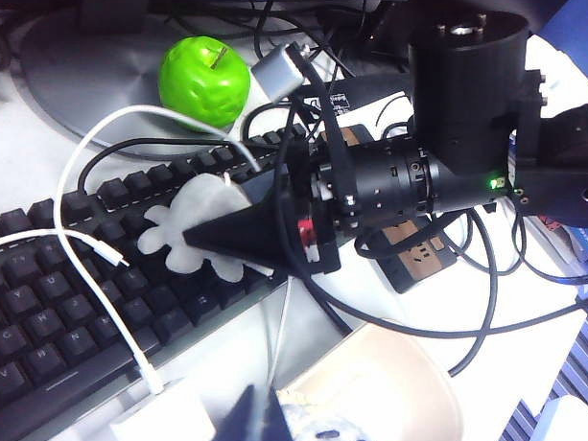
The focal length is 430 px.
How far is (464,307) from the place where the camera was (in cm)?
47.4

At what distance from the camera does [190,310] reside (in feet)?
0.982

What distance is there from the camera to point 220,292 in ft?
1.037

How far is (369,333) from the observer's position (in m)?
0.346

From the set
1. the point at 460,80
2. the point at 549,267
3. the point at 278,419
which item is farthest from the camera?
the point at 549,267

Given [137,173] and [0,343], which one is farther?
[137,173]

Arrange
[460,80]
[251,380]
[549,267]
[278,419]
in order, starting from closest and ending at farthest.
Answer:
1. [278,419]
2. [460,80]
3. [251,380]
4. [549,267]

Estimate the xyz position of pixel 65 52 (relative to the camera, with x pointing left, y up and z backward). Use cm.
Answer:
(20.7, 15.3, -40.0)

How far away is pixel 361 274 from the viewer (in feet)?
1.423

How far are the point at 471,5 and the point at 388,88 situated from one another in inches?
6.37

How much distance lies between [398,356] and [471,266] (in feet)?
0.671

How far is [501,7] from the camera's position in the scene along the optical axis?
652 millimetres

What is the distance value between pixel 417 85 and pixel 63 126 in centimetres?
28.6

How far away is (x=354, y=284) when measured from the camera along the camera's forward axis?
0.423 meters

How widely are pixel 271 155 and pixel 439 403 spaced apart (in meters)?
0.262

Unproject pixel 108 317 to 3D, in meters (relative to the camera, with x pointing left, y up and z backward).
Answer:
(0.114, -0.060, -0.271)

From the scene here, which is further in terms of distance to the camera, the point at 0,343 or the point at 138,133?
the point at 138,133

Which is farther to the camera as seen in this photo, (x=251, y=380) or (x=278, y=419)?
(x=251, y=380)

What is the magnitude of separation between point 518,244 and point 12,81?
0.597 m

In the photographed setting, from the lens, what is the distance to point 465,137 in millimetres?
241

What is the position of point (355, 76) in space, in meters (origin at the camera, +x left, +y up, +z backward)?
(-0.088, 0.206, -0.620)

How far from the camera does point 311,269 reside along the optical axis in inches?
9.81

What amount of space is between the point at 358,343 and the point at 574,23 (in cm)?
74.7
